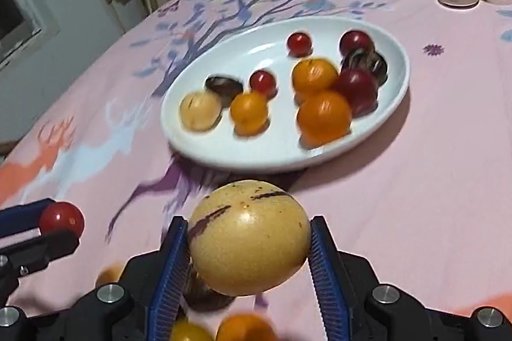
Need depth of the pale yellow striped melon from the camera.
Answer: Close to 101 millimeters.
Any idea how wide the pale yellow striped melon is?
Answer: 38 millimeters
